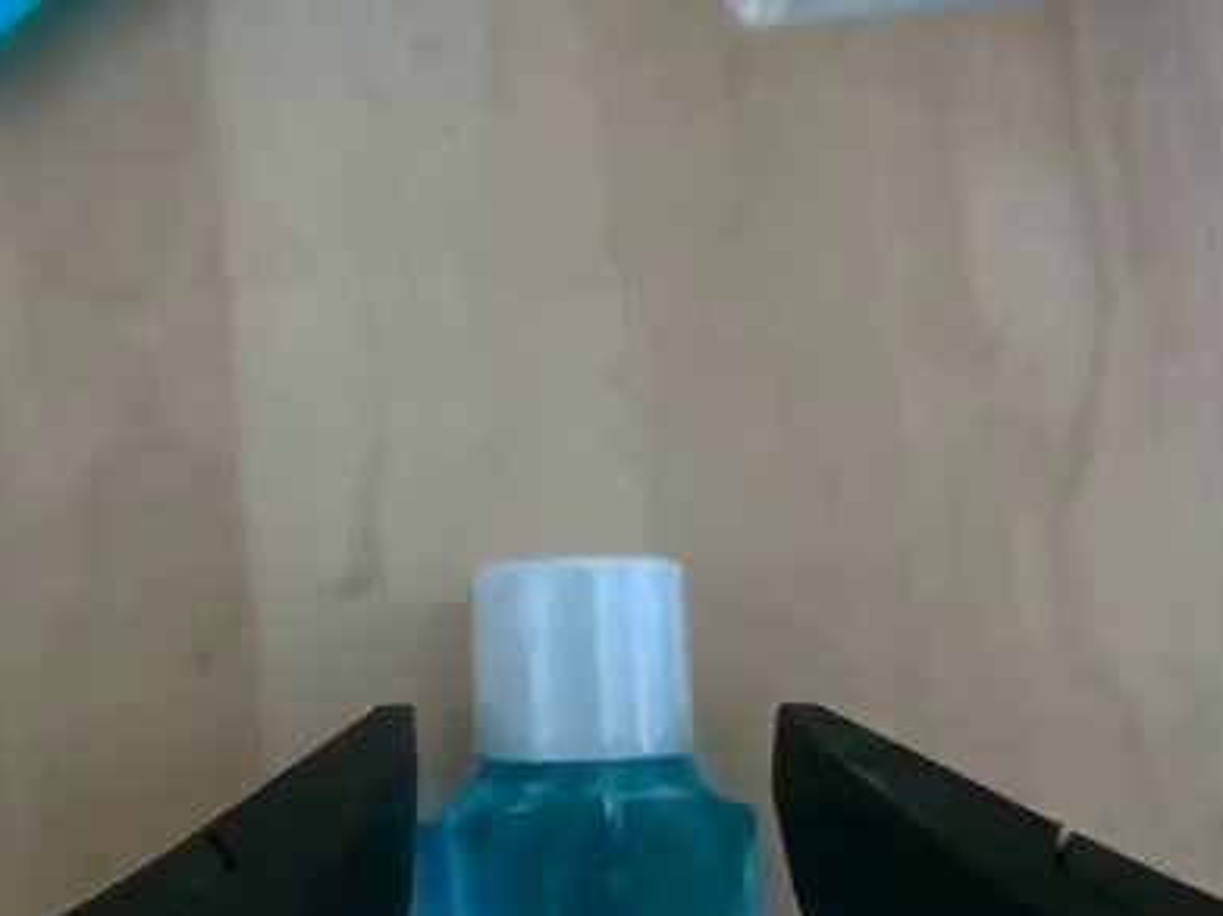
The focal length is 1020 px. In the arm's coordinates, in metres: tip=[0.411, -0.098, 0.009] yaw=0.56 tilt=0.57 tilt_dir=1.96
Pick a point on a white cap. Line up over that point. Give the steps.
White cap: at (581, 663)
Where the gripper would land: (596, 742)
Offset right in the picture ≈ -0.004 m
Offset up in the picture ≈ 0.007 m
Picture right, in the arm's axes = (cos(yaw), sin(yaw)) = (cos(0.56), sin(0.56)) = (0.847, 0.531)
Picture up, in the arm's axes = (-sin(yaw), cos(yaw)) = (-0.531, 0.847)
Move = offset right × picture right + offset up × picture up = -0.004 × (0.847, 0.531) + 0.007 × (-0.531, 0.847) = (-0.007, 0.004) m
Goal = tip + move = (0.411, -0.098) + (-0.007, 0.004) = (0.404, -0.094) m
Distance to move = √((-0.007)² + 0.004²) = 0.008 m
Lined up to begin with (within 0.02 m)? 0.008 < 0.02, so yes
